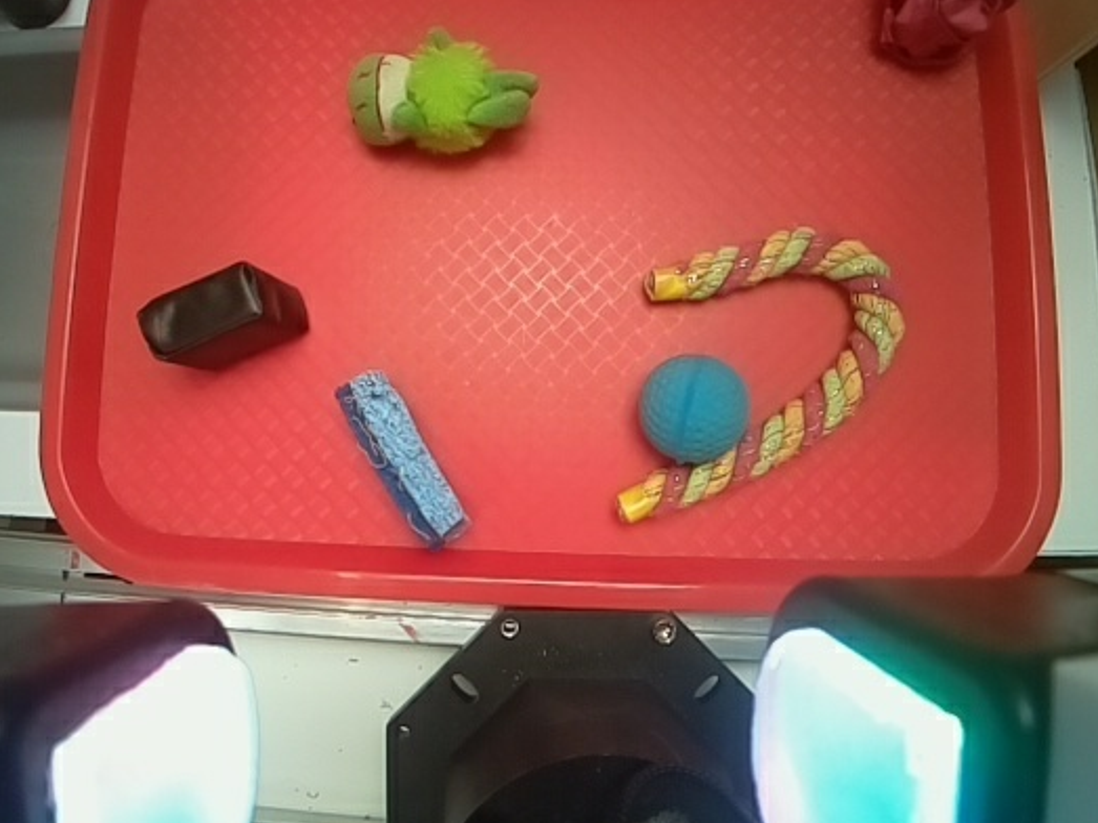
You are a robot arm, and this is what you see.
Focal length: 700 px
Verify: width of the blue sponge > 4.1 centimeters?
1: No
2: Yes
=> 1
how far the blue ball seen at (695, 408) from the green plush seen at (444, 97)
1: 59 centimeters
2: 30 centimeters
3: 15 centimeters
4: 116 centimeters
=> 3
Give me the longest visible dimension of the black box.
1: 11 centimeters
2: 6 centimeters
3: 21 centimeters
4: 3 centimeters
=> 2
What is the depth value of the red tray?
1: 29 centimeters
2: 55 centimeters
=> 1
